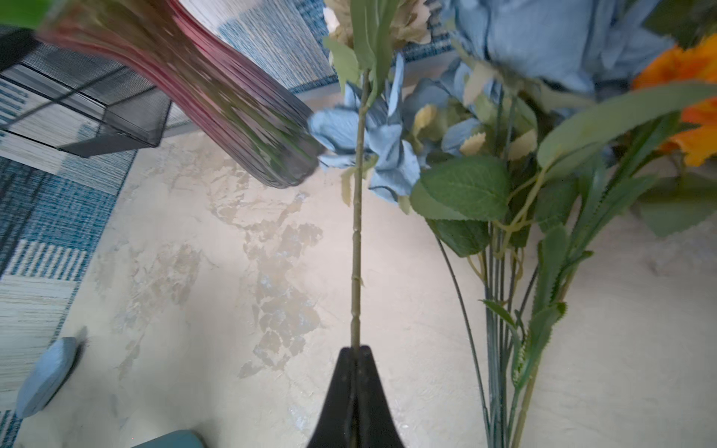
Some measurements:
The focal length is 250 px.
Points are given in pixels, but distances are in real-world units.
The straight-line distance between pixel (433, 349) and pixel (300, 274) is 152 mm.
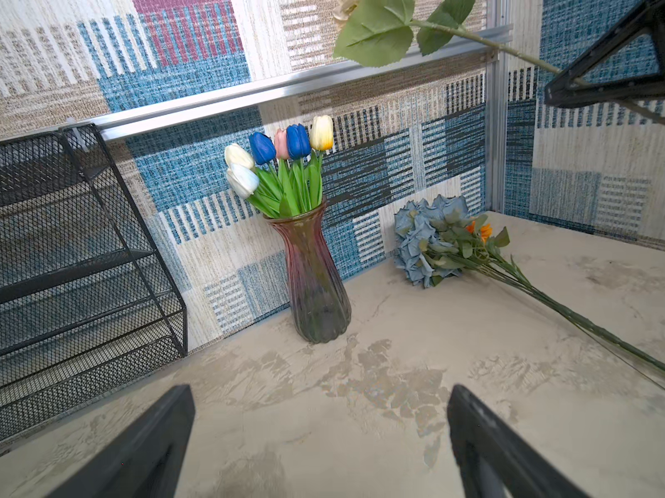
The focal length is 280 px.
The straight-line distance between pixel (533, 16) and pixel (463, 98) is 175 mm.
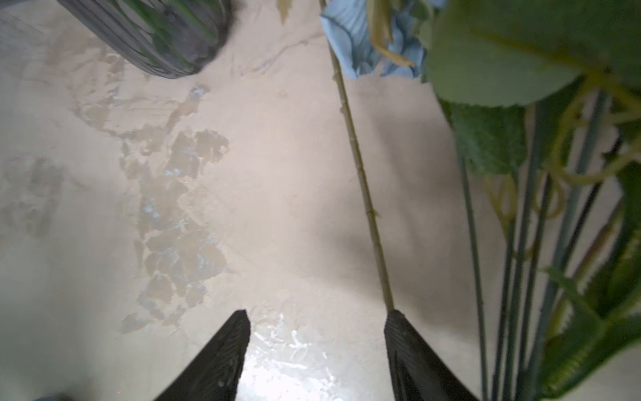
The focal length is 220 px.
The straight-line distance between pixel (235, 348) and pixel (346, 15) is 137 mm.
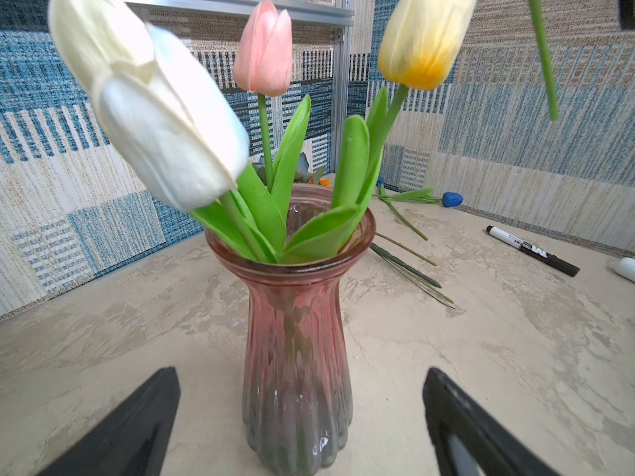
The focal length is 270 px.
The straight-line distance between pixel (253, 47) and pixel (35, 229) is 446 mm.
